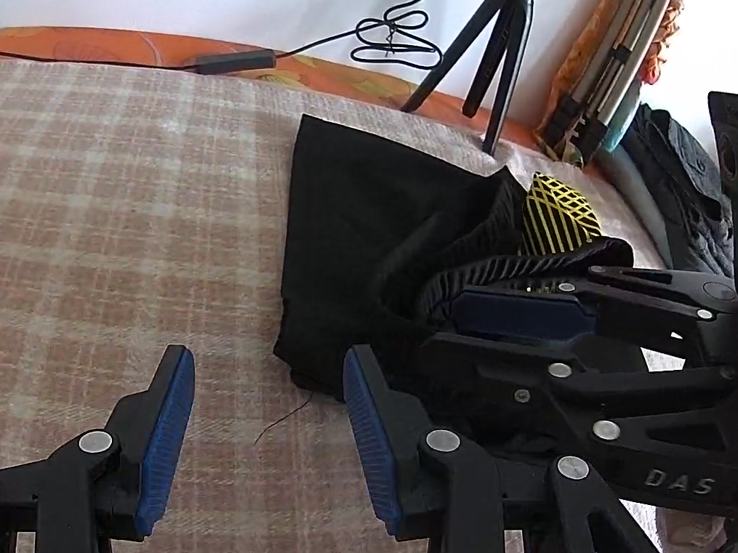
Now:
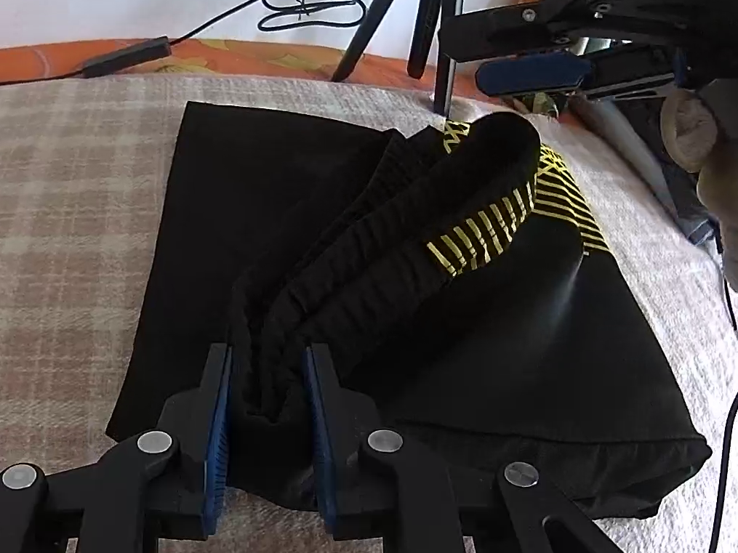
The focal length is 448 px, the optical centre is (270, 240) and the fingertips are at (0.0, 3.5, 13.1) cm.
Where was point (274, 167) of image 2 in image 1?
[370, 182]
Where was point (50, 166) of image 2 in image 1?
[184, 148]
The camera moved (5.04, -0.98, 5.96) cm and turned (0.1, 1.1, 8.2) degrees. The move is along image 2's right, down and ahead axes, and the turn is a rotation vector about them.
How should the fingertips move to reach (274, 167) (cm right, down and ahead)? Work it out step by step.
In image 1: (370, 182)
Lens distortion: small
With the camera's turn undone = (370, 182) rotated by (-0.1, -1.1, -8.2) degrees = (352, 170)
Shift in x = 352 - 274 = 78 px
Pixels from centre = 352 - 270 = 82 px
Depth = (focal length * move right - pixels from centre * move ahead) / shift = (448 * 5.04 - 82 * 5.96) / 78 = (2257.92 - 488.72) / 78 = 1769.2 / 78 = 22.7 cm
Right of the camera = (x - centre x) * depth / focal length = (274 - 270) * 22.7 / 448 = 0.2 cm
Down from the camera = (y - centre y) * depth / focal length = (167 - 240) * 22.7 / 448 = -3.7 cm
Offset = (right, down, depth) - fingertips = (0.2, -3.7, 22.7) - (0.0, 3.5, 13.1) = (0.2, -7.2, 9.6) cm
Between the fingers? no
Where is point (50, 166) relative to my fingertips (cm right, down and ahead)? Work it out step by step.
In image 1: (184, 148)
Lens distortion: too large to triangulate
Depth: about 21.9 cm
Right of the camera: about -11.9 cm
Down from the camera: about -4.0 cm
Offset = (right, down, depth) - fingertips = (-11.9, -4.0, 21.9) - (0.0, 3.5, 13.1) = (-11.9, -7.5, 8.8) cm
Between the fingers? no
